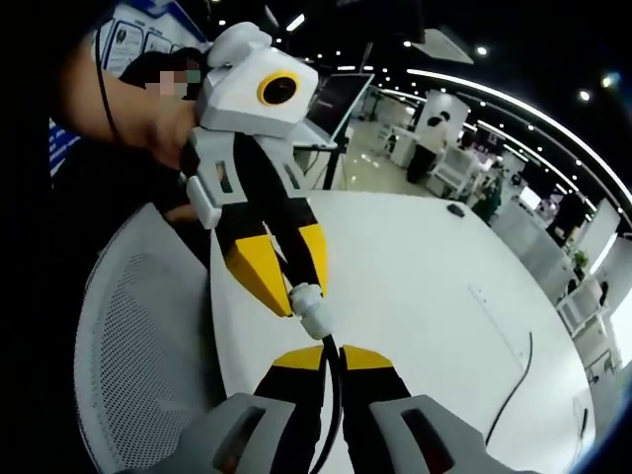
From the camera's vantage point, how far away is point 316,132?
0.609m

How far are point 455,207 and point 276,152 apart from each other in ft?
3.111

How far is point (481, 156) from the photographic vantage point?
8.348ft

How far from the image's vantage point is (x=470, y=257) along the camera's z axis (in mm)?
574

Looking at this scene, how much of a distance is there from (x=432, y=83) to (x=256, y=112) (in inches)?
252.05

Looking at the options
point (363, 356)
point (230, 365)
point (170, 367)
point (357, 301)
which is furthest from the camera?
point (357, 301)

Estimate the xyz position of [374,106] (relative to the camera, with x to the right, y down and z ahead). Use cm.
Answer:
(135.4, -379.4, 467.3)

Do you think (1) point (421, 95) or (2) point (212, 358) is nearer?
(2) point (212, 358)

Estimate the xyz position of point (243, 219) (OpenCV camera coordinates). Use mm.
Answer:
(-43, -13, 104)

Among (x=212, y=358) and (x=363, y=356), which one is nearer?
(x=363, y=356)

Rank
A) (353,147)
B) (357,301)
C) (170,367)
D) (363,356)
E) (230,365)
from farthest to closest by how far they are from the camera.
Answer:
(353,147)
(357,301)
(230,365)
(170,367)
(363,356)

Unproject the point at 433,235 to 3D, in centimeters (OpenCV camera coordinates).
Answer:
(34.5, -3.1, 60.6)

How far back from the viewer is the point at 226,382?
204 mm

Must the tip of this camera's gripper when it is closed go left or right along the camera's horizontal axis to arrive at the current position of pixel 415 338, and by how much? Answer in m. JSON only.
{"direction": "right", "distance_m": 0.155}

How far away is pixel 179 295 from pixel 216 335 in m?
0.078

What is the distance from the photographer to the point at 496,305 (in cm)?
42.5

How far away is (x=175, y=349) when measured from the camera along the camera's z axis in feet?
0.607

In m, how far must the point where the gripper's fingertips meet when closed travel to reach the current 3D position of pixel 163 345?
0.208

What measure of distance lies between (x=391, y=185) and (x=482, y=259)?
8.975 feet

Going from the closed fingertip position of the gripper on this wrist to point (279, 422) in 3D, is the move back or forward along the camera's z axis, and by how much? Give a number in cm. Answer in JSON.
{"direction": "back", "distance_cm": 8.3}

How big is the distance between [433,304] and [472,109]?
6.364 m

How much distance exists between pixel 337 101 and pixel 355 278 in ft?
1.738

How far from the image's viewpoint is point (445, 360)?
28.8cm

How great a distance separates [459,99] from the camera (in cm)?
366.1

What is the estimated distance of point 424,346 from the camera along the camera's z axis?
12.16 inches

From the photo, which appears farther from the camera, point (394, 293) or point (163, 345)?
point (394, 293)

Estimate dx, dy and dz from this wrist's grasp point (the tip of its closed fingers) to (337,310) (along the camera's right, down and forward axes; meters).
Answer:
(0.016, 0.046, 0.208)
